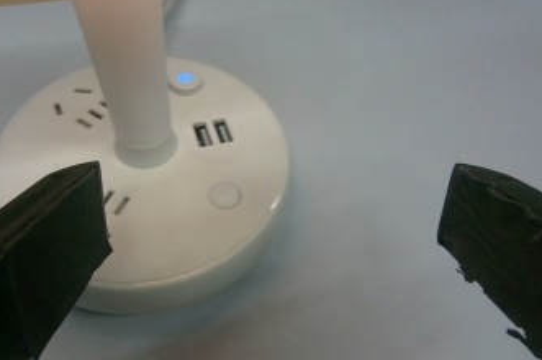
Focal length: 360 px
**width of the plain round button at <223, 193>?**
Measured across, the plain round button at <223, 193> comes to 1.2 cm.

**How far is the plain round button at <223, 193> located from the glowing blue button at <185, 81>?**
The 3D distance between the plain round button at <223, 193> and the glowing blue button at <185, 81> comes to 6.1 cm.

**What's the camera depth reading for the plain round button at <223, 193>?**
The range from the camera to the plain round button at <223, 193> is 13.3 cm.

